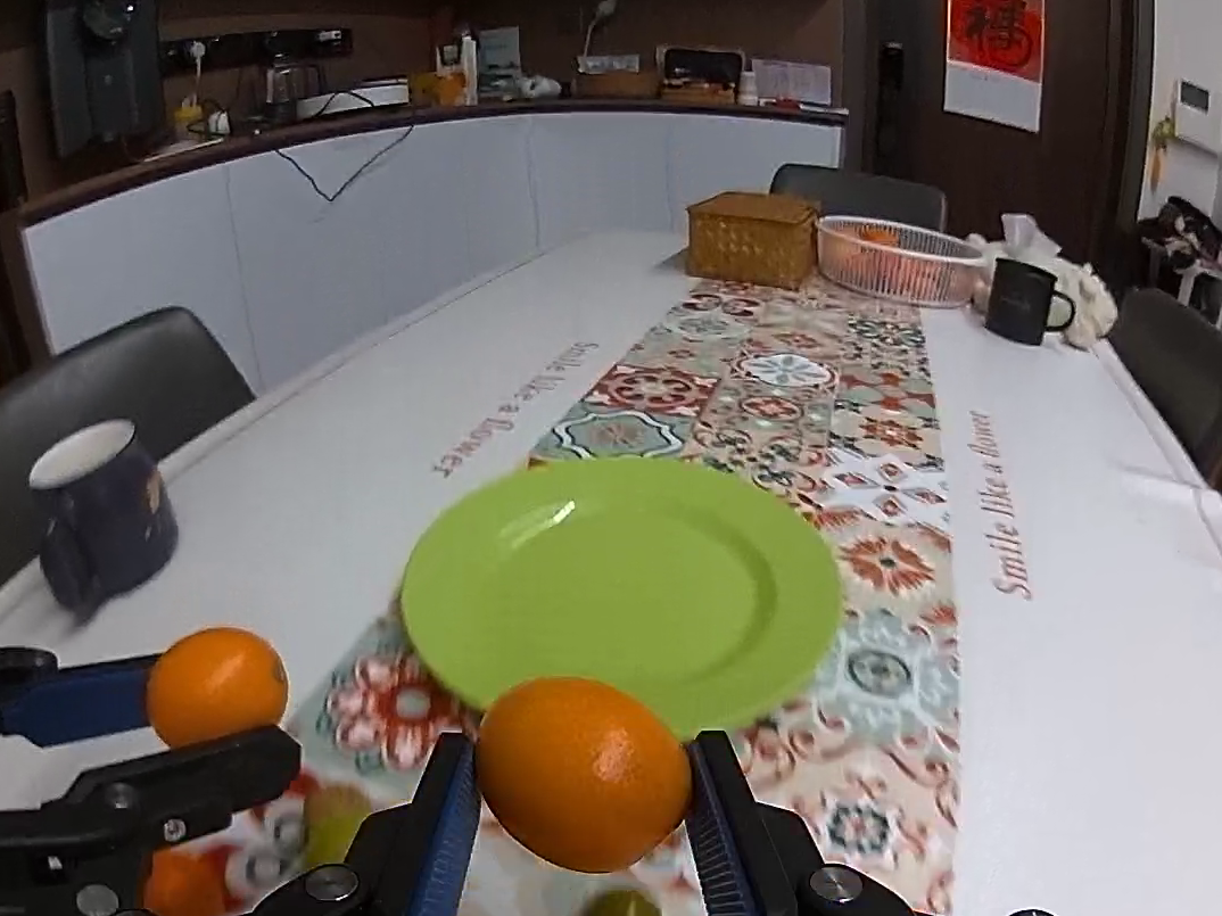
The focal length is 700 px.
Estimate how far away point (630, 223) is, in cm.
187.8
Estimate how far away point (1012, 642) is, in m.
0.323
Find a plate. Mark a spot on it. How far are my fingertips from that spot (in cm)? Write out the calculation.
Where the fingertips would meet: at (587, 756), depth ≈ 12.9 cm
Plate: at (675, 583), depth ≈ 36.1 cm
Forward = object depth - fingertip depth = 36.1 - 12.9 = 23.2 cm
Right of the fingertips ≈ 4.7 cm
Down from the fingertips ≈ -2.6 cm
Total distance = √(forward² + right² + down²) = √(23.2² + 4.7² + (-2.6)²) = 23.8 cm
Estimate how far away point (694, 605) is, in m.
0.346
